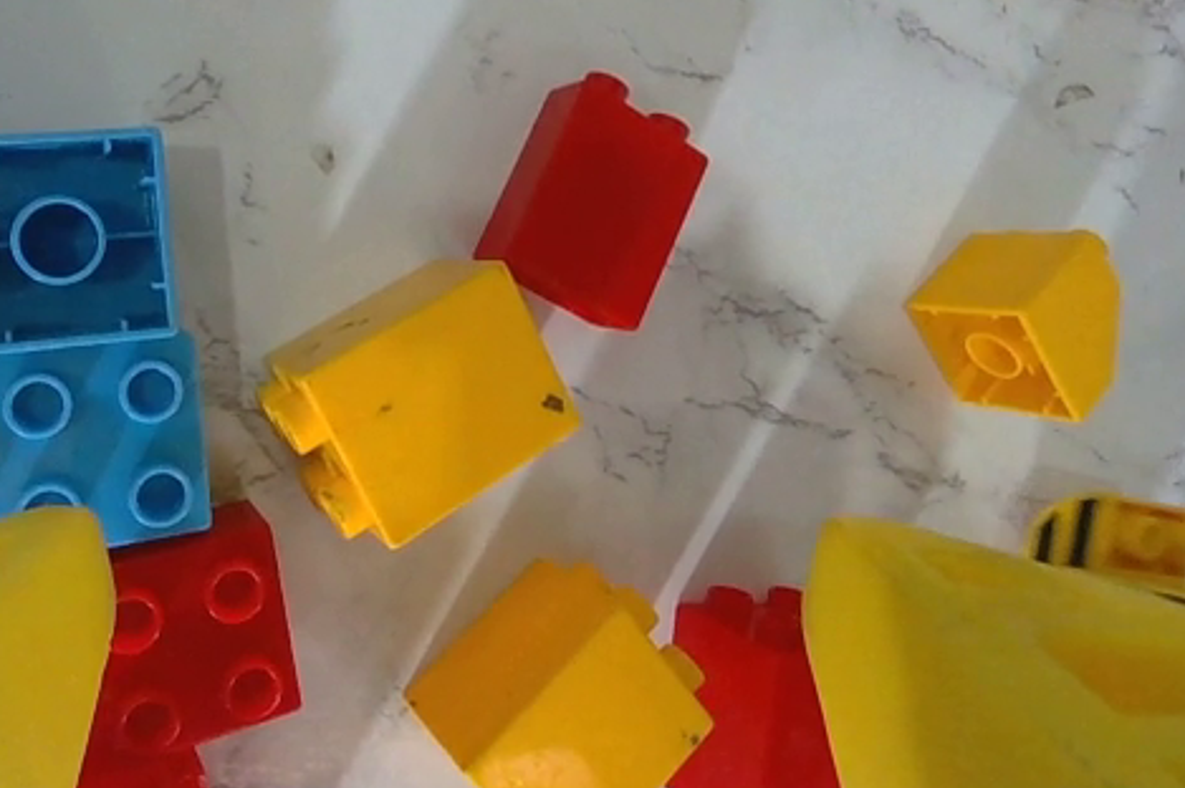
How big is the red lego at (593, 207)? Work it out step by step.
True size ≈ 4.0 cm
Edges: (550, 300), (638, 113)
Size in pixels = sqrt((638 - 550)^2 + (300 - 113)^2) = 207 px
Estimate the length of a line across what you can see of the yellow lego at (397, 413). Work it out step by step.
True size ≈ 4.8 cm
Edges: (305, 465), (537, 336)
Size in pixels = sqrt((537 - 305)^2 + (465 - 336)^2) = 265 px
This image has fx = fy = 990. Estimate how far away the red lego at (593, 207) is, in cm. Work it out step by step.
Distance = focal length * true size / size in pixels = 990 * 4.0 / 207 = 19.1 cm
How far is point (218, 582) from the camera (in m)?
0.155
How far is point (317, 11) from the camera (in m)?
0.182
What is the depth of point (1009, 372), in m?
0.224
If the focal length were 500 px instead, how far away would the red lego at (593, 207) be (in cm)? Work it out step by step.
Distance = focal length * true size / size in pixels = 500 * 4.0 / 207 = 9.7 cm
